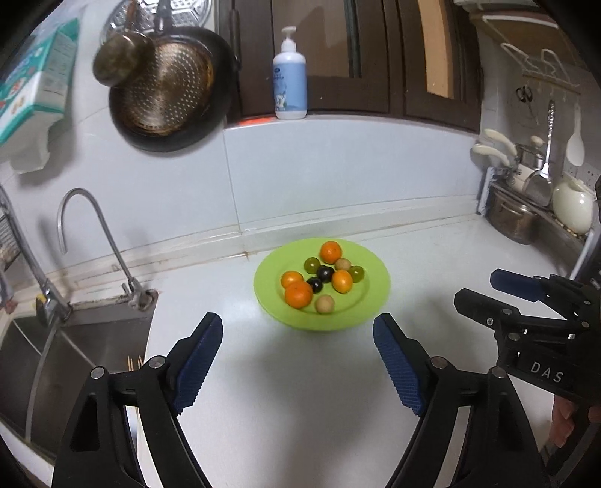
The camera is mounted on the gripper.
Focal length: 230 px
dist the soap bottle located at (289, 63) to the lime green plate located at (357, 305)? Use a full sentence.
The Euclidean distance from the soap bottle located at (289, 63) to the lime green plate located at (357, 305) measures 40.4 cm.

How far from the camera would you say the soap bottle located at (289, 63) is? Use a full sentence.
The distance between the lens and the soap bottle located at (289, 63) is 28.5 cm.

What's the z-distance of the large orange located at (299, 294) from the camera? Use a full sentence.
Judging by eye, the large orange located at (299, 294) is 31.7 cm from the camera.

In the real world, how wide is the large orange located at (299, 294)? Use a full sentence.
The large orange located at (299, 294) has a width of 3.9 cm.

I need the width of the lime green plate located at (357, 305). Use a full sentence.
The true width of the lime green plate located at (357, 305) is 21.2 cm.

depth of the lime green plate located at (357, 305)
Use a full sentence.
The depth at the lime green plate located at (357, 305) is 31.8 cm.

